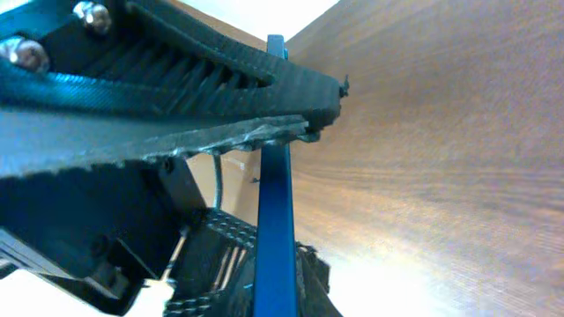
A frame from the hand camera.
**How far does the phone @ [275, 202] lie from the point of view of this shot, in metres? Answer in JSON.**
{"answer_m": 0.081}

**Which of point [228, 192] and point [119, 223] is the camera farther from? Answer in JSON.**
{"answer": "point [228, 192]"}

**I'm wondering how far point [297, 14] is from the phone @ [275, 202]. Measure in metres. Answer in JSON.**
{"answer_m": 0.788}

**Depth difference? point [471, 95] vs. point [85, 229]. Measure in metres. Answer in JSON.**
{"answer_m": 0.217}

**What is the distance between the camera and point [185, 210], in metres? Answer in JSON.**
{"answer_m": 0.149}

**In three-dimensional space, how far apart are point [85, 229] and point [119, 223], in metres? Answer in JSON.**
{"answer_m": 0.017}

**Give me the depth of point [371, 110]. Measure in metres. Answer in JSON.**
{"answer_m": 0.454}

**From this vantage point, how far off is point [297, 14], in metres? Answer in JSON.**
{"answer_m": 0.761}

